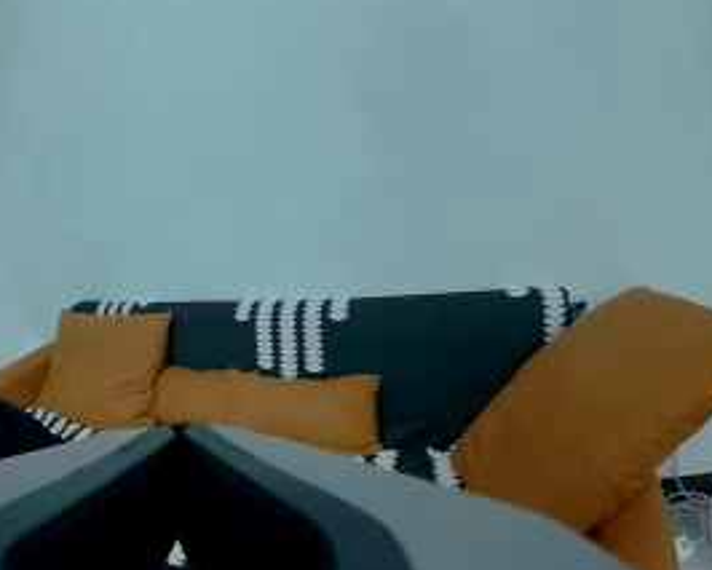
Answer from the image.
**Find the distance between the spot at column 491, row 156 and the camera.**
87.8 cm

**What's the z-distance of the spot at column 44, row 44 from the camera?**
96.6 cm

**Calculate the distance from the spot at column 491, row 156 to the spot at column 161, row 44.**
89.0 cm

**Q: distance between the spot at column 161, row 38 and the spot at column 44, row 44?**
56.6 cm

